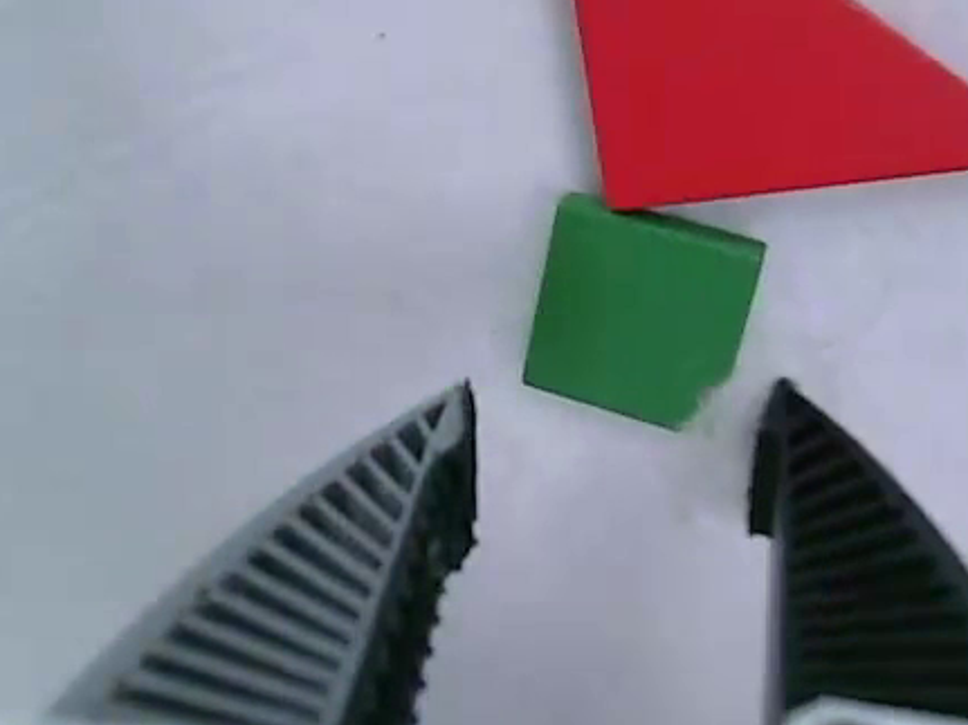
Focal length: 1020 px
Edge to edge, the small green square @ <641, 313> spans 1.3 inches.
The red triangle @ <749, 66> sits 6.0 inches from the camera.
